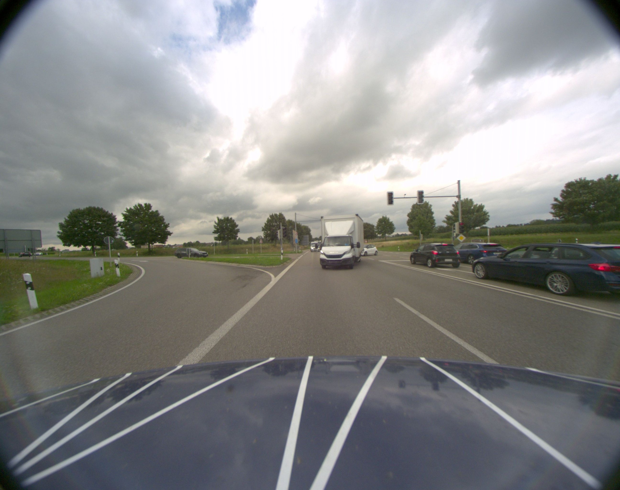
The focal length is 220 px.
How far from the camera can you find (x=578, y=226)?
157ft

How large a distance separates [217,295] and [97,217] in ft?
204

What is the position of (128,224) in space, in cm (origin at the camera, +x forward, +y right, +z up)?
(4230, -3554, 445)

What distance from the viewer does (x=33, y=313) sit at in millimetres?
6019

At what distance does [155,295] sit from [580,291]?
12.9 metres

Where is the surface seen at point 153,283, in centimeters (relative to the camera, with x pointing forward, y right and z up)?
(1077, -782, -177)

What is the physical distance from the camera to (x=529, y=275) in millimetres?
6721

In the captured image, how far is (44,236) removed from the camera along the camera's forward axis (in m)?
27.4

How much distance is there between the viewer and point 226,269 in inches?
617

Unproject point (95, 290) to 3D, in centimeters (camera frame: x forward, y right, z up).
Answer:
(923, -913, -184)

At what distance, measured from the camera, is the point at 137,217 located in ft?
146

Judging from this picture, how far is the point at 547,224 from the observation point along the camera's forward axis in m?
52.3

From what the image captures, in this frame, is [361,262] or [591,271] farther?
[361,262]

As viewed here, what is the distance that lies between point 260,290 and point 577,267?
9237mm

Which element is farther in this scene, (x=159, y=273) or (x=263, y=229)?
(x=263, y=229)

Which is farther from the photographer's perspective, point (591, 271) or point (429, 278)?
point (429, 278)

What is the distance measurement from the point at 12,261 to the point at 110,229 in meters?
39.2

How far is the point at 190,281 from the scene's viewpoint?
10846 mm

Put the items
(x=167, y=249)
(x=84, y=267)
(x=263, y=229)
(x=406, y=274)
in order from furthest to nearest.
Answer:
(x=263, y=229), (x=167, y=249), (x=84, y=267), (x=406, y=274)

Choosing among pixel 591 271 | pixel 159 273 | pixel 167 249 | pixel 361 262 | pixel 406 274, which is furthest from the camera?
pixel 167 249

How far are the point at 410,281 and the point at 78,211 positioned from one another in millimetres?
70699

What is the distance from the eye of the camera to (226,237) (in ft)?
164

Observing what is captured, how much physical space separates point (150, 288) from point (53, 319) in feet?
12.1
